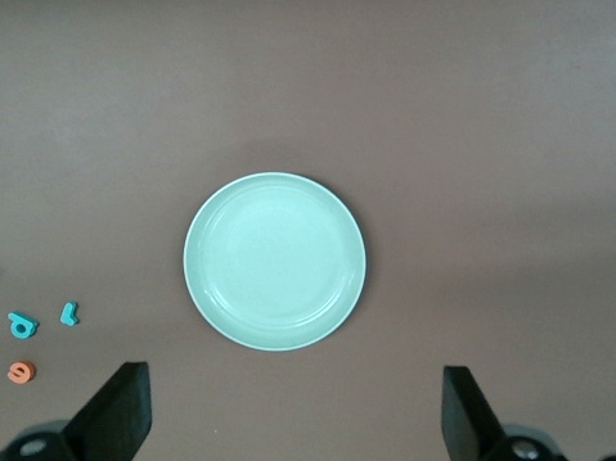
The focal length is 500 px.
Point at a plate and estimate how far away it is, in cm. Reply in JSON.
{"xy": [274, 245], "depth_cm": 56.1}
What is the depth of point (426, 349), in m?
0.576
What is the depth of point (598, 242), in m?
0.560
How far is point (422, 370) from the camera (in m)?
0.579
